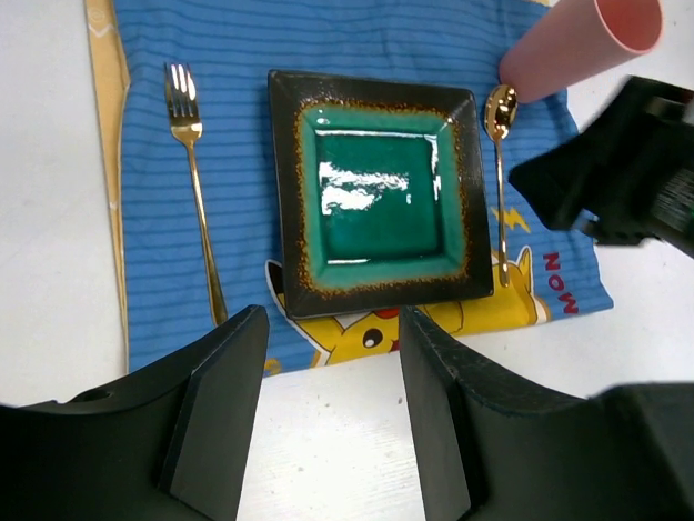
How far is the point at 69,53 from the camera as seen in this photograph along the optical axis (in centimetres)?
32.9

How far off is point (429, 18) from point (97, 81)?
1.007 feet

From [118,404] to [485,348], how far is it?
0.42m

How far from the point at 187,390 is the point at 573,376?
0.50 meters

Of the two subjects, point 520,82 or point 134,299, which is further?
point 520,82

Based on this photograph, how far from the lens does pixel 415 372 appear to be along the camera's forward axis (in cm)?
11.6

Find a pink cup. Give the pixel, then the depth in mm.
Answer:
(577, 43), 377 mm

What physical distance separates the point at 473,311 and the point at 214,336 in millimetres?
343

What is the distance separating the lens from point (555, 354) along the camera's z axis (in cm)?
47.1

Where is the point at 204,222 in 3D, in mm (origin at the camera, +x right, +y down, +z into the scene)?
(-114, -30, 348)

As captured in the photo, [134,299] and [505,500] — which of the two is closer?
[505,500]

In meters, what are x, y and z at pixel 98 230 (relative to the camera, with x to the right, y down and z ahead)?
(-0.188, -0.023, 0.325)

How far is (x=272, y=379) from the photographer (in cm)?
36.3

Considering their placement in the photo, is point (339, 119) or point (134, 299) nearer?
point (134, 299)

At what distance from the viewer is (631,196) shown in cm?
26.6

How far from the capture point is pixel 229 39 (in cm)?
36.6

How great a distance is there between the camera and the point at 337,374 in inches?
15.06

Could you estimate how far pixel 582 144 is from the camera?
28.0cm

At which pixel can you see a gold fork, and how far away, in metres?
[194, 182], 0.347 metres
